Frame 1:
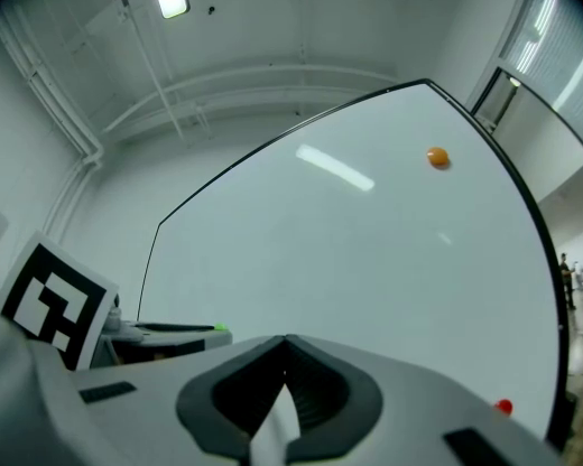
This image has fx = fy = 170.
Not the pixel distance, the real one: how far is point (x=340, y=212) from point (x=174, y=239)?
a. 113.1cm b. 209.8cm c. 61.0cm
c. 61.0cm
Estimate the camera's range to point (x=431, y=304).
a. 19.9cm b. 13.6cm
b. 13.6cm
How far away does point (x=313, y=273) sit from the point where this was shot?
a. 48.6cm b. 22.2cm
b. 22.2cm
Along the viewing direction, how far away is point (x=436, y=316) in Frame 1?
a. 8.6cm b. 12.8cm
b. 12.8cm
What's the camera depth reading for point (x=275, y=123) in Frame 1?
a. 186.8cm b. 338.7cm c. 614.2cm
a. 186.8cm
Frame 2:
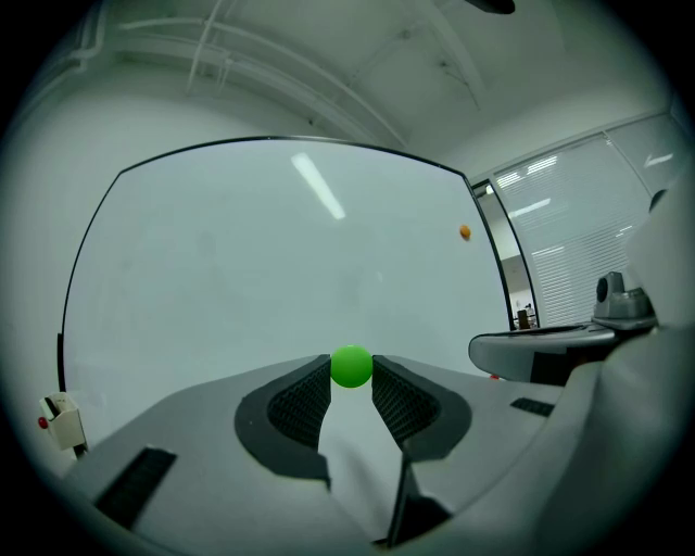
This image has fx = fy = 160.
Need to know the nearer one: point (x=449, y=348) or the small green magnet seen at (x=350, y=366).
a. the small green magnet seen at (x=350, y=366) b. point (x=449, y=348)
a. the small green magnet seen at (x=350, y=366)
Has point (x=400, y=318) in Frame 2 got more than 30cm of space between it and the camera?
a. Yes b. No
b. No
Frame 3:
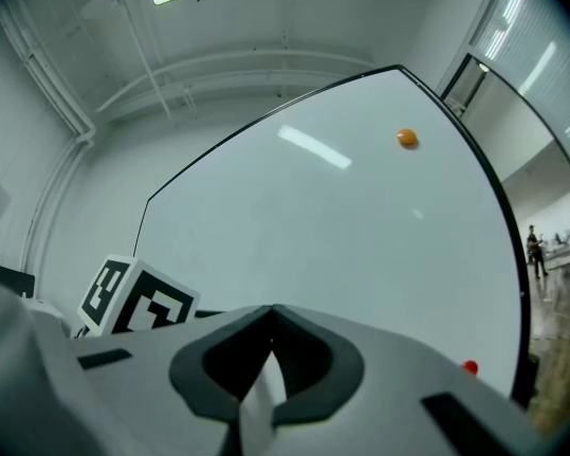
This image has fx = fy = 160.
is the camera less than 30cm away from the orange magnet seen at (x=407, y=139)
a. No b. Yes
b. Yes
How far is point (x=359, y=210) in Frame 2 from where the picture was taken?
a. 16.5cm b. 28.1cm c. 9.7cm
b. 28.1cm
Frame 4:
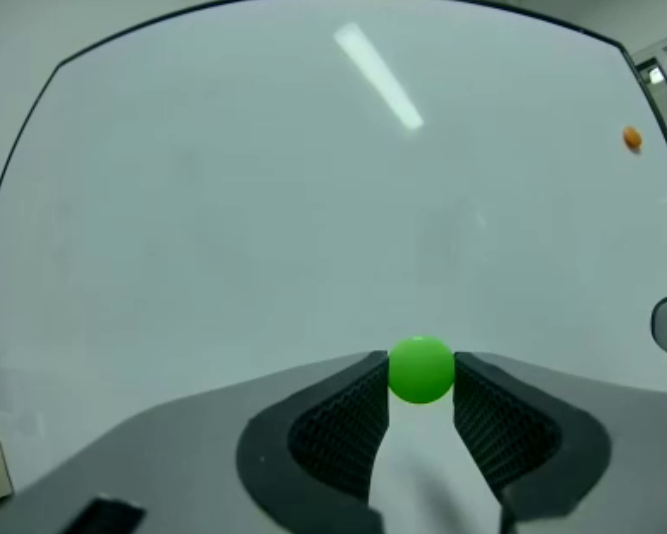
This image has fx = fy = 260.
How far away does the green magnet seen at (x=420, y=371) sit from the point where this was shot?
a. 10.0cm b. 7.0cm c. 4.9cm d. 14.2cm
a. 10.0cm
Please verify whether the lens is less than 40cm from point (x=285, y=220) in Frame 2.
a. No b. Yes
b. Yes
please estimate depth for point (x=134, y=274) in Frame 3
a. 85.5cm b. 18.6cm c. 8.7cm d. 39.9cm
c. 8.7cm
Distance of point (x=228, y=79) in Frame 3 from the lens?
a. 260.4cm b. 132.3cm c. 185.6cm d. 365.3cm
b. 132.3cm
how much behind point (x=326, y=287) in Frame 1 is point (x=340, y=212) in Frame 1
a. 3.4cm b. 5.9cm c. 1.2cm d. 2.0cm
a. 3.4cm
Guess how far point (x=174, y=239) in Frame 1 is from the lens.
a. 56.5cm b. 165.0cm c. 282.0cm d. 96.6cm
a. 56.5cm
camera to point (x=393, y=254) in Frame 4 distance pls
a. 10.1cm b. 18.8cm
b. 18.8cm
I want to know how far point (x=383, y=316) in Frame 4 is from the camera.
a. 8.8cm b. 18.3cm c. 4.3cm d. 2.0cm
b. 18.3cm
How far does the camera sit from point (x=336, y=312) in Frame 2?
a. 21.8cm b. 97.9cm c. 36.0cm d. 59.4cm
a. 21.8cm
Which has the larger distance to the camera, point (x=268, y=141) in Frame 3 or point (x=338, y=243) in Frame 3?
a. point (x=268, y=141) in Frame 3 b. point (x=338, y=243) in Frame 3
a. point (x=268, y=141) in Frame 3
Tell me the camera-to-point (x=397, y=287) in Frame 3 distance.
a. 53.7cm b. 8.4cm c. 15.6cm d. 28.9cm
c. 15.6cm
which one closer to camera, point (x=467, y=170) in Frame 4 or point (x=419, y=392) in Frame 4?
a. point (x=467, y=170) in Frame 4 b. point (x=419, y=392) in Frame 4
b. point (x=419, y=392) in Frame 4
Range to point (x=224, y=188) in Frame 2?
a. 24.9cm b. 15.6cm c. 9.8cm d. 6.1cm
a. 24.9cm
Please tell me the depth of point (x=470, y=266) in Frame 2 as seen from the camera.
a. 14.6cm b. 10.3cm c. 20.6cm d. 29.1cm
d. 29.1cm
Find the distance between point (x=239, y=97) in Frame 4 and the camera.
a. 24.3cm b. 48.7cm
a. 24.3cm
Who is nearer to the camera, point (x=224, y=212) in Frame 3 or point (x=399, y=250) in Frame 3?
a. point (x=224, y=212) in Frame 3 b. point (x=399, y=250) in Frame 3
b. point (x=399, y=250) in Frame 3
